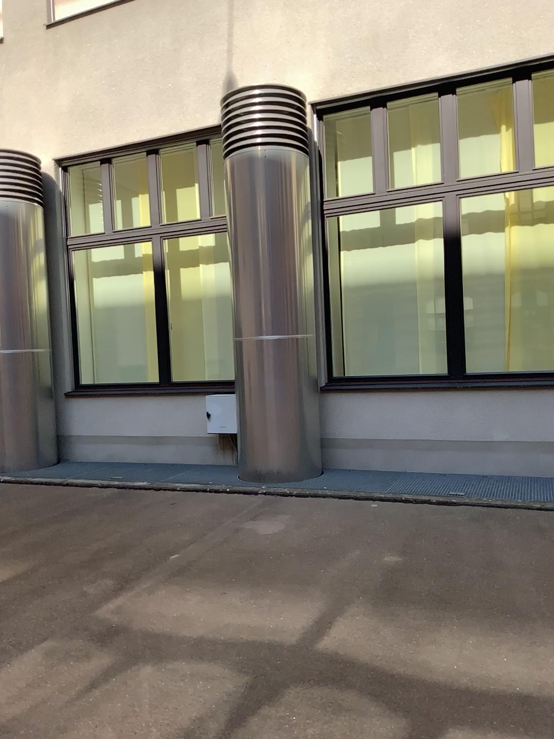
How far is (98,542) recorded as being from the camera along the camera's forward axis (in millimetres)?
4180

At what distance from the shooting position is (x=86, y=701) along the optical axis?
7.72ft

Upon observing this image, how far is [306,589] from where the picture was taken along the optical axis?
10.7ft

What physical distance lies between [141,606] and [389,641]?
1.28 meters

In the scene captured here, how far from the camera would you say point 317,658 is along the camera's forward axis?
2576 millimetres

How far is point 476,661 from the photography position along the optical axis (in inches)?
98.6

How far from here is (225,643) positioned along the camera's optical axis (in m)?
2.74

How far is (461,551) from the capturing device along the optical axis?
3662 millimetres

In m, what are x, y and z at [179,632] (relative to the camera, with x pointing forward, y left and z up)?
(2.87, 0.46, -1.24)

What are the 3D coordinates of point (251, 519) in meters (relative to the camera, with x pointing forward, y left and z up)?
(4.52, 0.20, -1.12)

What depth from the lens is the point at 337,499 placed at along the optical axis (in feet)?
16.1

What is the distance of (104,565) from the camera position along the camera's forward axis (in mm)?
3758

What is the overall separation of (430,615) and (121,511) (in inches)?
110

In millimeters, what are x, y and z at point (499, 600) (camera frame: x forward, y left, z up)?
(3021, -1087, -1146)
